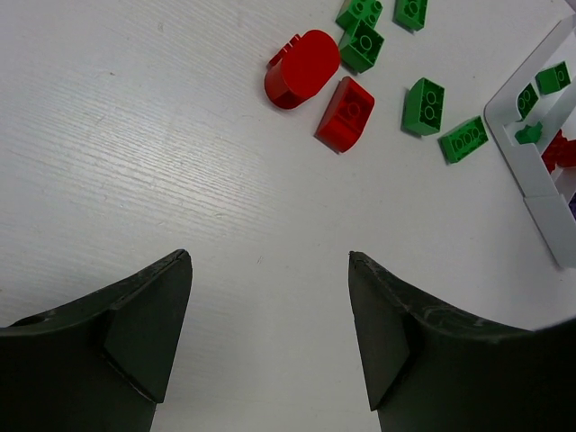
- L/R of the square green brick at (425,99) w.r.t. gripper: right
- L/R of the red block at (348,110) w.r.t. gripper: right
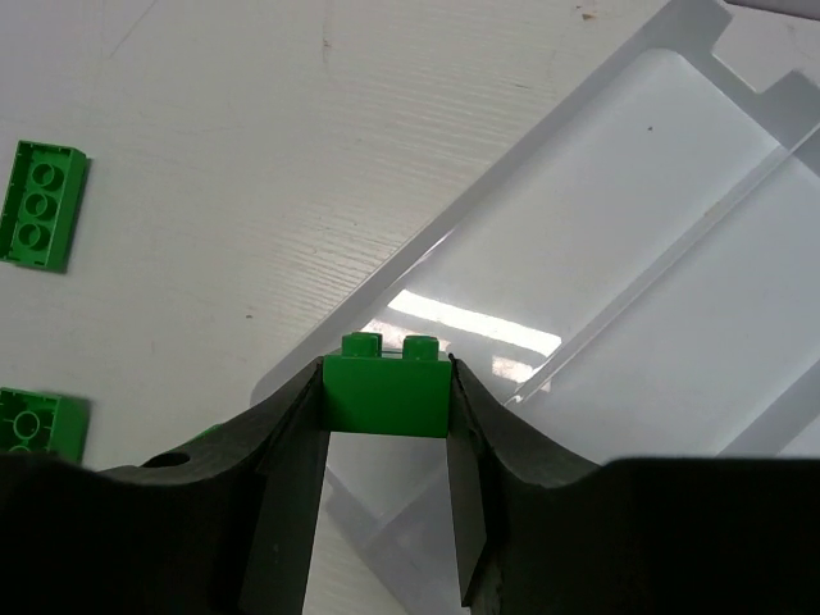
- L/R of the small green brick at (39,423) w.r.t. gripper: left
